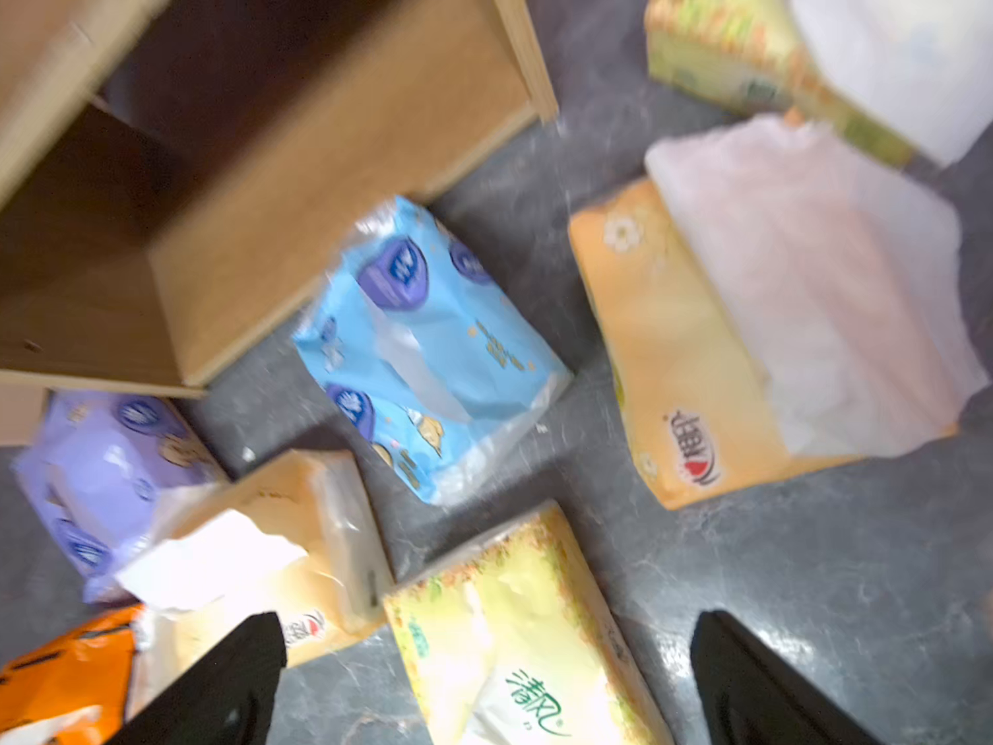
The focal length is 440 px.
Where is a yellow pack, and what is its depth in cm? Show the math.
Pixel: (671, 357)
Endpoints: (568, 227), (764, 483)
Apparent size = √((764 − 568)² + (483 − 227)²) = 322 px
Physical size ≈ 12.4 cm
Distance from the camera = focal length × physical size ÷ apparent size = 440 × 12.4 ÷ 322 = 16.9 cm
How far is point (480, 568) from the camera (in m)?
0.191
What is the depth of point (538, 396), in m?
0.212
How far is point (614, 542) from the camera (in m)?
0.226
